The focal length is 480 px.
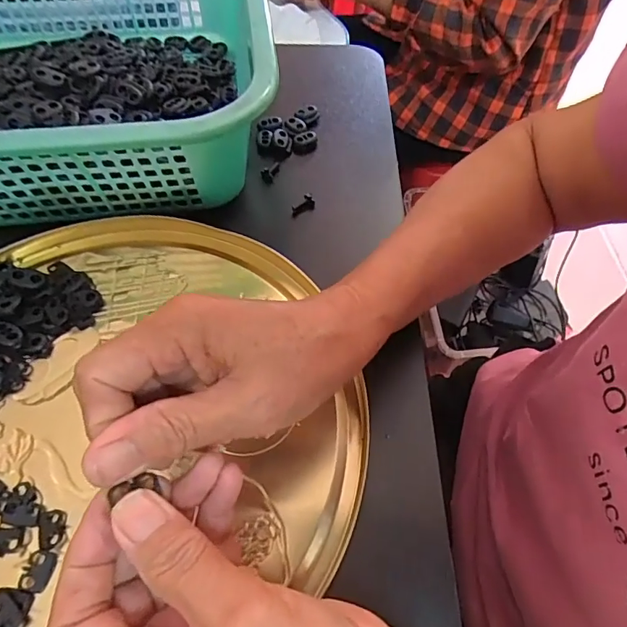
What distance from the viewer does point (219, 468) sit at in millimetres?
195

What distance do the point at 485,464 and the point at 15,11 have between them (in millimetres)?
574

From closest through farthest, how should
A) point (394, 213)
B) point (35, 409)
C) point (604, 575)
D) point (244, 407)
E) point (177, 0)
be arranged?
point (244, 407), point (604, 575), point (35, 409), point (394, 213), point (177, 0)

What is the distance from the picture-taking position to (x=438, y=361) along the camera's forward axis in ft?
2.007

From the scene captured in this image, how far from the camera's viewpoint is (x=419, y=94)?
29.99 inches

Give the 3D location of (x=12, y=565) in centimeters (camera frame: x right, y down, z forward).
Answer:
(-14.8, 12.5, 24.7)

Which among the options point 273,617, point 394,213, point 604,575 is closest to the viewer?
point 273,617

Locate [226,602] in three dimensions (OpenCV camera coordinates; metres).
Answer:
(-0.027, 0.090, 0.151)

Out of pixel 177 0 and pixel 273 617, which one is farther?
pixel 177 0

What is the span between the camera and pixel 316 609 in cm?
15.8

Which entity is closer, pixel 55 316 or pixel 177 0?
pixel 55 316

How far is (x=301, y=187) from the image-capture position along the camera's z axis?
1.328ft

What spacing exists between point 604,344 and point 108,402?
22.0 centimetres

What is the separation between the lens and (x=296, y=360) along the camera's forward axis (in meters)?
0.197

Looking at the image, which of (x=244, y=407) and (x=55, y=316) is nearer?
(x=244, y=407)

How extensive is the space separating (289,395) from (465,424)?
10.58 inches

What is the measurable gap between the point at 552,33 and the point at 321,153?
1.572 feet

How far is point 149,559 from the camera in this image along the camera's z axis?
16.6 cm

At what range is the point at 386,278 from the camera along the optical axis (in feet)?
0.787

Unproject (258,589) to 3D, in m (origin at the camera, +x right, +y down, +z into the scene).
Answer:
(-0.017, 0.089, 0.156)

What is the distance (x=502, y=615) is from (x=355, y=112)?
1.343ft

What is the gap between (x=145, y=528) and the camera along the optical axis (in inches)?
6.79

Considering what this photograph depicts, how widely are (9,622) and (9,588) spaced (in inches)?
0.57
